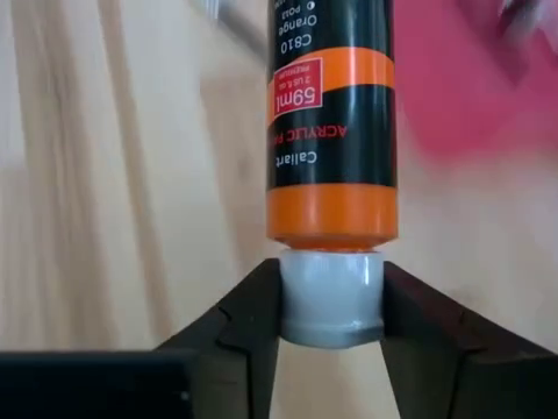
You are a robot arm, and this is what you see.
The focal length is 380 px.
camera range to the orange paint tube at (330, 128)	0.082 metres.
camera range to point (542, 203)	0.228 metres.
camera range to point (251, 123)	0.210 metres.
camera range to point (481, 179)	0.225 metres.
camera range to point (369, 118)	0.083 metres.
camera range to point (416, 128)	0.228 metres.
